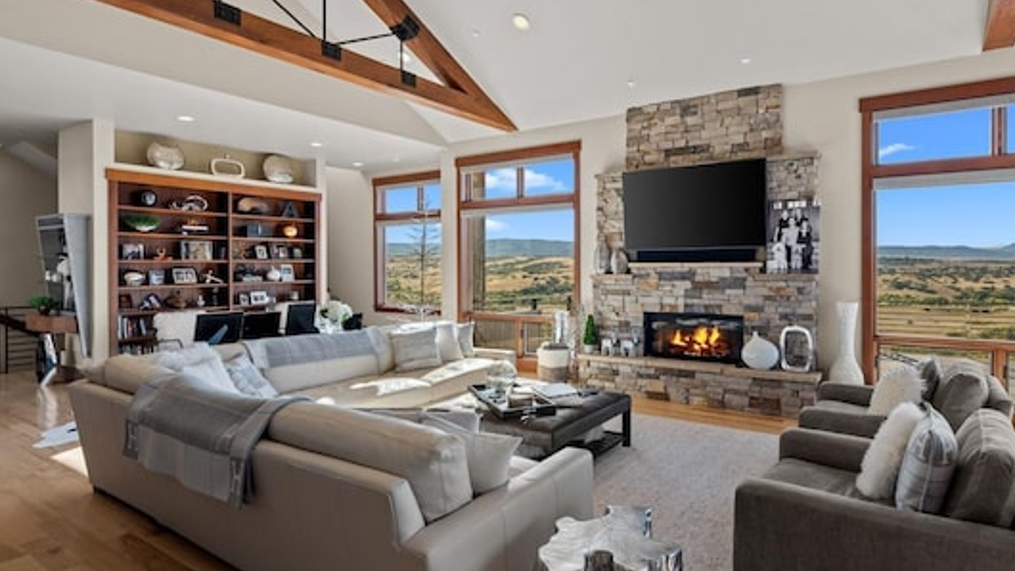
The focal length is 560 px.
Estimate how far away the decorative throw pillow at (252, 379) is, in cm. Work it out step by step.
Edges: (236, 356), (271, 398)
Actual size ≈ 38.6 cm
Size in the image = √((271 − 236)² + (398 − 356)²) = 55 px
Distance = focal length × actual size / size in the image = 560 × 38.6 / 55 = 393.0 cm
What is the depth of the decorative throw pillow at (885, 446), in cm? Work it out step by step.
Edges: (906, 402), (869, 499)
Actual size ≈ 42.2 cm
Size in the image = √((906 − 869)² + (499 − 402)²) = 104 px
Distance = focal length × actual size / size in the image = 560 × 42.2 / 104 = 227.2 cm
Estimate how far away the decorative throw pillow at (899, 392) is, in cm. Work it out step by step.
Edges: (873, 389), (924, 389)
Actual size ≈ 29.8 cm
Size in the image = 924 − 873 = 51 px
Distance = focal length × actual size / size in the image = 560 × 29.8 / 51 = 327.2 cm
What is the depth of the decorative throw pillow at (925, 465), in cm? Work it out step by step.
Edges: (930, 404), (900, 509)
Actual size ≈ 39.0 cm
Size in the image = √((930 − 900)² + (509 − 404)²) = 109 px
Distance = focal length × actual size / size in the image = 560 × 39.0 / 109 = 200.4 cm
